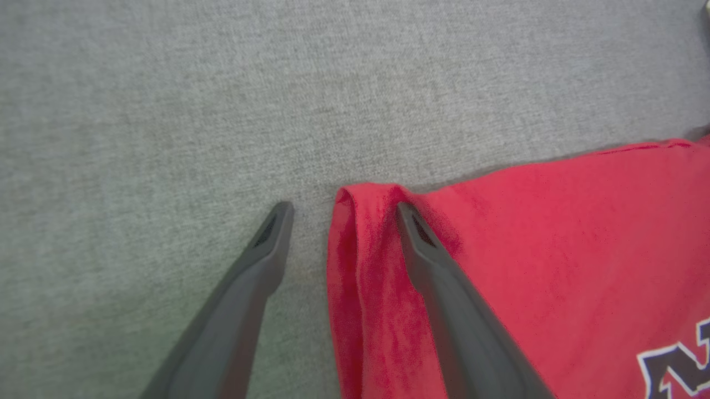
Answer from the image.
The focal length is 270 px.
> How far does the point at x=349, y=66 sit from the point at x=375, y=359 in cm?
The direct distance between the point at x=375, y=359 and the point at x=349, y=66 works out to 11 cm.
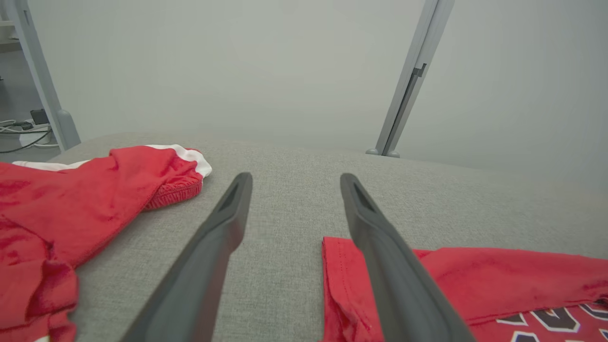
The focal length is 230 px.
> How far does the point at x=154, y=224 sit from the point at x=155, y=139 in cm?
The direct distance between the point at x=155, y=139 and the point at x=154, y=224 works out to 23 cm.
